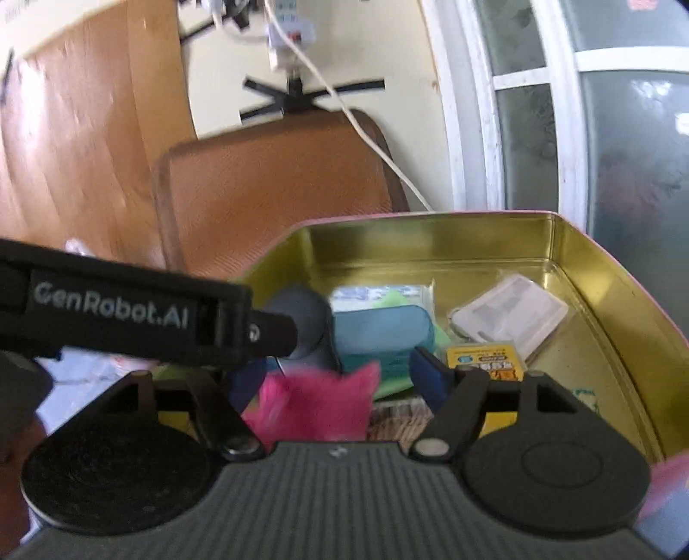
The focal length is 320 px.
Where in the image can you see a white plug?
(290, 29)

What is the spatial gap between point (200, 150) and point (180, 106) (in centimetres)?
8.7

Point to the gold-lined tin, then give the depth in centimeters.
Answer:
(603,275), 19.0 centimeters

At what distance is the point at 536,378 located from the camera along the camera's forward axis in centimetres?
7.8

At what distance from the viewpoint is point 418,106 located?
474mm

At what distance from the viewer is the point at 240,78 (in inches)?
15.67

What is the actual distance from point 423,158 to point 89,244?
0.600m

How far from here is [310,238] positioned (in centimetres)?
36.8

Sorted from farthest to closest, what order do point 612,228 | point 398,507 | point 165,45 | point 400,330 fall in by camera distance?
point 165,45
point 612,228
point 400,330
point 398,507

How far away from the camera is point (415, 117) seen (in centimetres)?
48.0

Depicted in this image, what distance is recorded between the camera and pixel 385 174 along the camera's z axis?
1.515 ft

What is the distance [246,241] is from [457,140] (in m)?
0.378

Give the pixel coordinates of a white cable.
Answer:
[364,137]

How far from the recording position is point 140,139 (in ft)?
1.283

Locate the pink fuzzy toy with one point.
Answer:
(314,409)

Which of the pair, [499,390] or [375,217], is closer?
[499,390]

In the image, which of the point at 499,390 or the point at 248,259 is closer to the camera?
the point at 499,390

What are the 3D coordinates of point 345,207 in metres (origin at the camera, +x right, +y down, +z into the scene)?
(0.007, -0.098, 0.452)

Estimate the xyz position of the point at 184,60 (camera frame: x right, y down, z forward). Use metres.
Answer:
(-0.239, -0.331, 0.363)

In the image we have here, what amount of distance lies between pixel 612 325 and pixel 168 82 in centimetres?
60.4

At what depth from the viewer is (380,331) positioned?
206mm
